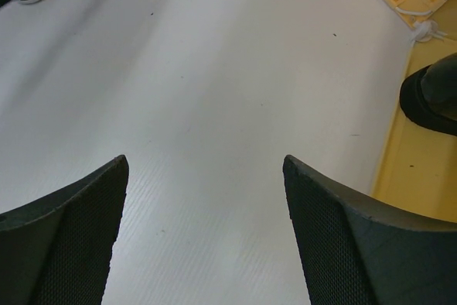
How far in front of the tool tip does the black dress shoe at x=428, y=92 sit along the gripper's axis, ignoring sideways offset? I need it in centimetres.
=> approx. 15.9 centimeters
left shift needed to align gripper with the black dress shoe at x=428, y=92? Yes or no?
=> no
